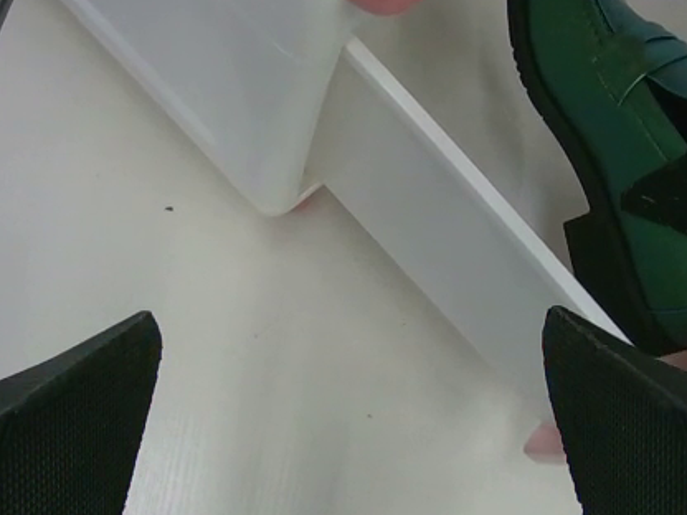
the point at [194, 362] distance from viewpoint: 46.7 cm.
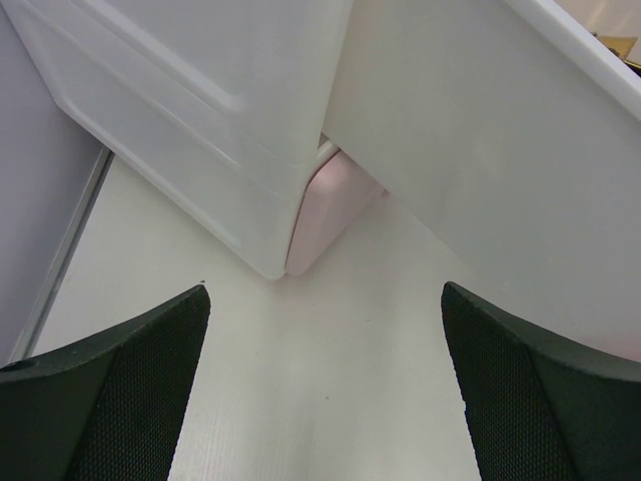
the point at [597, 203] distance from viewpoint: 18.3 cm.
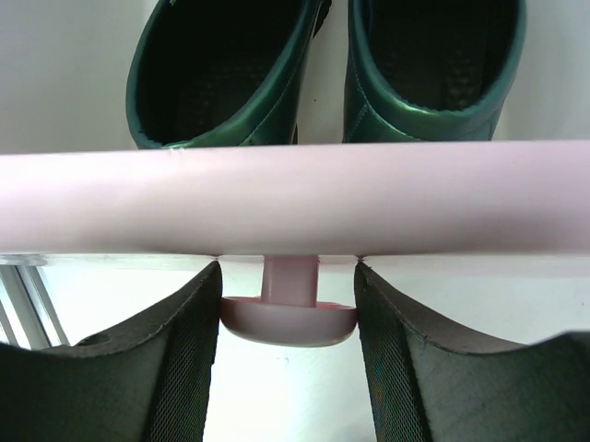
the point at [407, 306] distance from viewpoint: 9.7 cm.
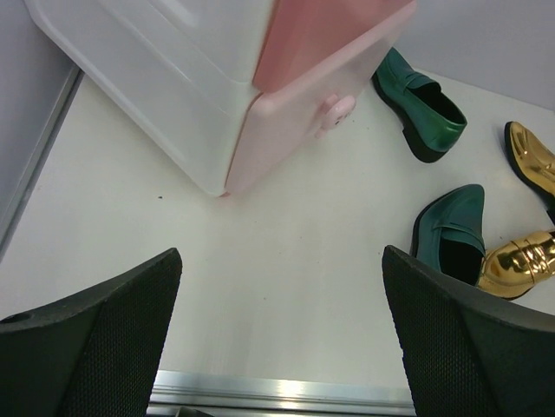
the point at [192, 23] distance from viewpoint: 25.7 cm.
